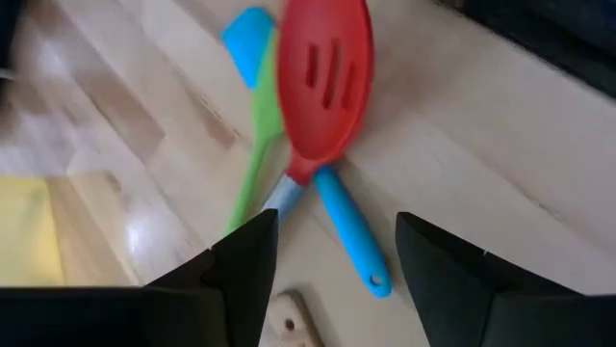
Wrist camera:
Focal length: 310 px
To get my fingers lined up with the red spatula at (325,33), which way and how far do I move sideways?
It's 0.3 cm to the left.
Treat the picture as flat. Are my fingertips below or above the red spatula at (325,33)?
The fingertips appear below the red spatula at (325,33) in the picture.
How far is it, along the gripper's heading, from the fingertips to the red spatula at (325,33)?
Around 7.0 cm forward.
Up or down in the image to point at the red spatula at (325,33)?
It's up.
